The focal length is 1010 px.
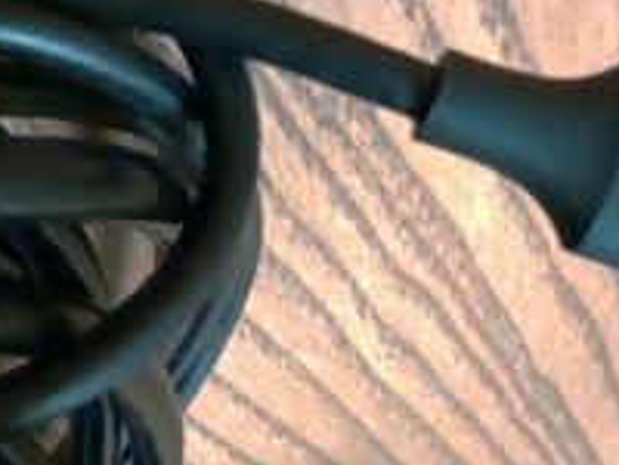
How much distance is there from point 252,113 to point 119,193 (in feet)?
0.041

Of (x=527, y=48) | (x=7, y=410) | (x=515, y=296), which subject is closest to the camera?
(x=7, y=410)

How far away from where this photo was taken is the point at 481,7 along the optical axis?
0.105m

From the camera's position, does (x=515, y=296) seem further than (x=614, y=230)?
Yes

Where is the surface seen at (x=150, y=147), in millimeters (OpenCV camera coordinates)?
(-13, -7, 83)

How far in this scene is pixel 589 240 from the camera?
8.1 centimetres

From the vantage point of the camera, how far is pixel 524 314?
160mm

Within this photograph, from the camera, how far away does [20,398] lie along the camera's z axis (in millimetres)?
67

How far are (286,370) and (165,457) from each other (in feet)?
0.136

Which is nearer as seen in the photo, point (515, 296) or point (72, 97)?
point (72, 97)

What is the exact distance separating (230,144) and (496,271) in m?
0.077

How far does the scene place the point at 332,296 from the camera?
0.128m

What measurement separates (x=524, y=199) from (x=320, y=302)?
30 mm

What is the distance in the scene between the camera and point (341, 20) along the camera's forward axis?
9.5 centimetres

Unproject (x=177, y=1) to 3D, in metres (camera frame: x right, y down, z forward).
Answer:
(-0.010, -0.016, 0.072)

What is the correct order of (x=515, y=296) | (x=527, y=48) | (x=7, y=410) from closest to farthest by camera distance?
(x=7, y=410) → (x=527, y=48) → (x=515, y=296)

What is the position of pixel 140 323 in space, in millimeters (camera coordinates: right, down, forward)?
(-12, 6, 71)

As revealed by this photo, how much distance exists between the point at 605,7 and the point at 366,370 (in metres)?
0.059

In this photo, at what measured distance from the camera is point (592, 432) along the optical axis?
0.215 m

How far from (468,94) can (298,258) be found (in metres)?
0.045

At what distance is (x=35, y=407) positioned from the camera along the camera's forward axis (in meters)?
0.067

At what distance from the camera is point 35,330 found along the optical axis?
6.7cm
